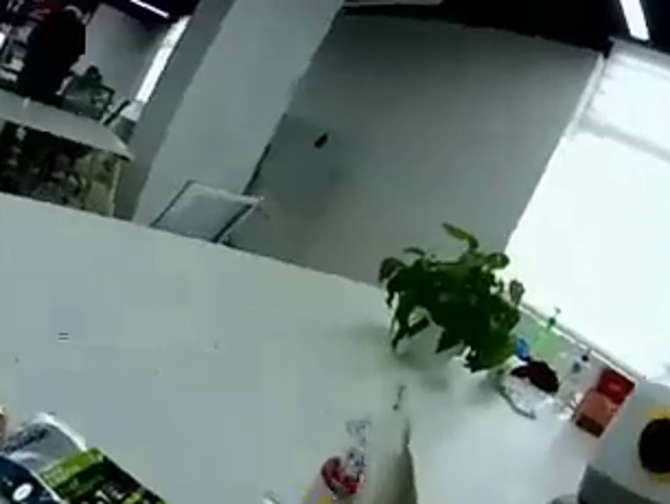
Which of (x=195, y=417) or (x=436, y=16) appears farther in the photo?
(x=436, y=16)

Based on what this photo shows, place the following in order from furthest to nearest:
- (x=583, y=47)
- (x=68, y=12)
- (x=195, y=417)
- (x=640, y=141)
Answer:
(x=68, y=12) → (x=583, y=47) → (x=640, y=141) → (x=195, y=417)

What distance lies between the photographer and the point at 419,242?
9.713ft

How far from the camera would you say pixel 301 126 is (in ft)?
12.817

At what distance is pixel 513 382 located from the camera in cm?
135.6

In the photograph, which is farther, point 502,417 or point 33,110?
point 33,110

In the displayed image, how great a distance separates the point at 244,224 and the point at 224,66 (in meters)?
1.637

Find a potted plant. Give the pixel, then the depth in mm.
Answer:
(454, 299), 1002 mm

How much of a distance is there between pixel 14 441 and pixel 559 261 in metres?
2.582

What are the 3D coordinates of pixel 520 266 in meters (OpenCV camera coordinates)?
(1.065, 0.067, 2.529)

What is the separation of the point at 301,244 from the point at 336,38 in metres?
1.971

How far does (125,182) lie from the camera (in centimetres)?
292.5

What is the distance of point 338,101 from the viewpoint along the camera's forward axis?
12.149ft

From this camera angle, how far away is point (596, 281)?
2221 mm

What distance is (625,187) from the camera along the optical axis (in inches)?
86.75

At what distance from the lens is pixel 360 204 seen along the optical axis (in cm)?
331.7

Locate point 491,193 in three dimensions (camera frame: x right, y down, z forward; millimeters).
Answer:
(946, -369, 2707)

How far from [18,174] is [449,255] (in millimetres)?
3342
